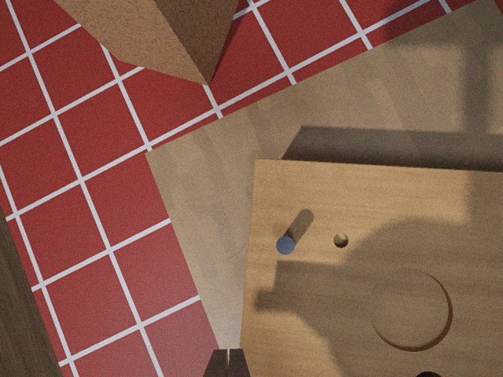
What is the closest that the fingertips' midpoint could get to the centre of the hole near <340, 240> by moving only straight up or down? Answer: 59 mm
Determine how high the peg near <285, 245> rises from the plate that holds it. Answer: 27 mm
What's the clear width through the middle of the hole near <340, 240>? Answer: 7 mm
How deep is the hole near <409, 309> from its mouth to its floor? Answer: 5 mm
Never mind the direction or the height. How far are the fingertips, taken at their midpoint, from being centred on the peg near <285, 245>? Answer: 43 mm
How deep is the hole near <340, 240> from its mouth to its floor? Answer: 9 mm
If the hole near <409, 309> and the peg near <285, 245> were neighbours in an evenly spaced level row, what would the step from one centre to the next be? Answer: 63 mm
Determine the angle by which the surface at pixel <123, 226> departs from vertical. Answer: 90 degrees
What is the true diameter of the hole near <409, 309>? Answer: 37 mm
